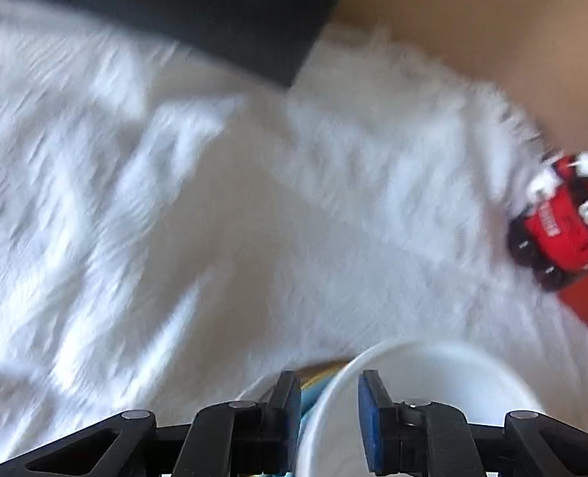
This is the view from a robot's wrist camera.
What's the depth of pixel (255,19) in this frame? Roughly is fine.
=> That's 0.31 m.
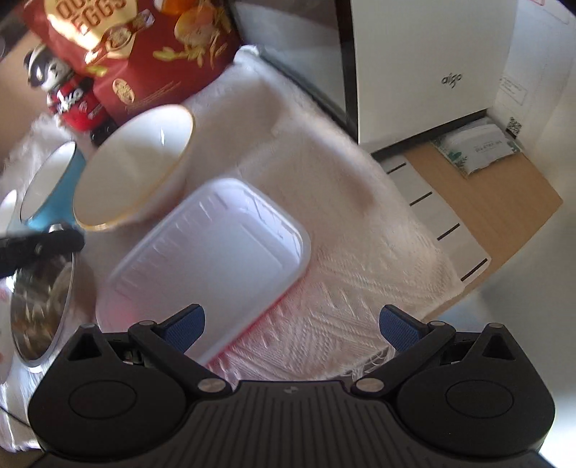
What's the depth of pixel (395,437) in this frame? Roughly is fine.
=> That's 0.04 m.
